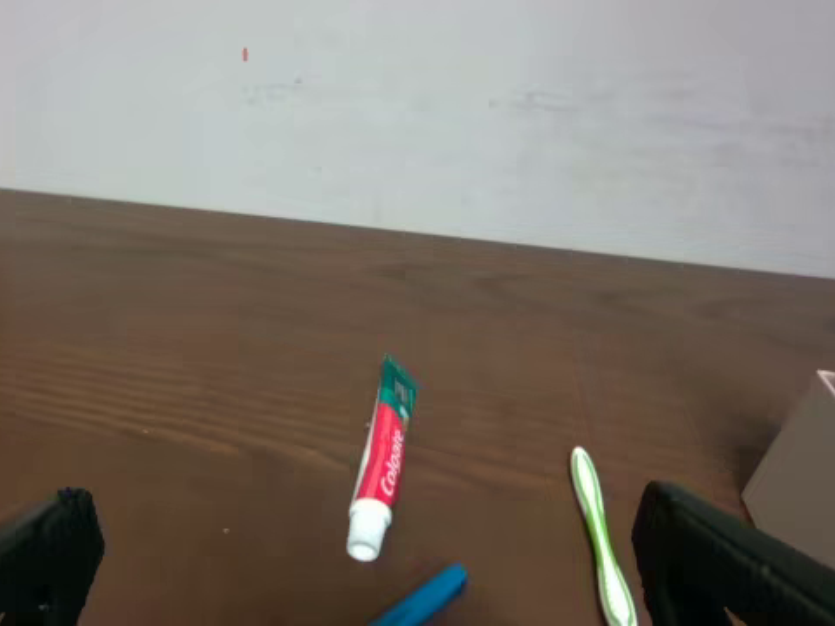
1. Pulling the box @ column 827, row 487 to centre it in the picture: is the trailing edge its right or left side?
Right
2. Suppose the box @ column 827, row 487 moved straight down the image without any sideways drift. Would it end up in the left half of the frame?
No
